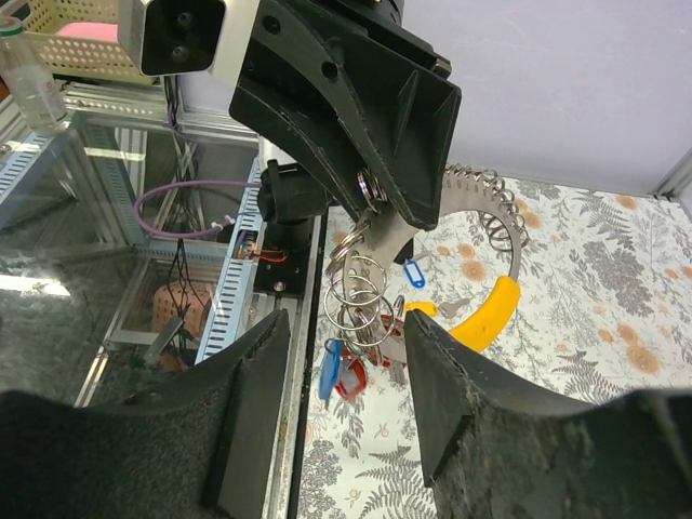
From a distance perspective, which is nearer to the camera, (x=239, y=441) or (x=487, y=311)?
(x=239, y=441)

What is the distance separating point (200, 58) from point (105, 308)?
0.421 metres

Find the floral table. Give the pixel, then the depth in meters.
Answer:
(606, 324), 0.624 meters

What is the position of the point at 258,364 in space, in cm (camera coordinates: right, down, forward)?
(-2.1, 2.4, 9.9)

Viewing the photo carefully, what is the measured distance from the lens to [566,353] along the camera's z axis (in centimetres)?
58.4

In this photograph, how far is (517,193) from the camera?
787 millimetres

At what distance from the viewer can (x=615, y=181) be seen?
0.895 meters

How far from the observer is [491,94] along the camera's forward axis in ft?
2.486

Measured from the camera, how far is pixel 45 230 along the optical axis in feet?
1.945

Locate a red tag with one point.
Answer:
[351,385]

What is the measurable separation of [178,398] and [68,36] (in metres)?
0.962

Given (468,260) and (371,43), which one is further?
(468,260)

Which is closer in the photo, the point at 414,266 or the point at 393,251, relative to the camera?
the point at 393,251

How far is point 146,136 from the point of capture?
0.757m

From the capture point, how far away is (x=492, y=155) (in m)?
0.859

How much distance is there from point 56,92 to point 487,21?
2.314ft

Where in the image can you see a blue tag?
(329, 370)

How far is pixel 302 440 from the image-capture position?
0.466 metres

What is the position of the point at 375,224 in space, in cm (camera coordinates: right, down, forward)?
(1.1, -1.7, 18.3)

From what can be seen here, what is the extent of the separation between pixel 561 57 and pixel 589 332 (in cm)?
45.4
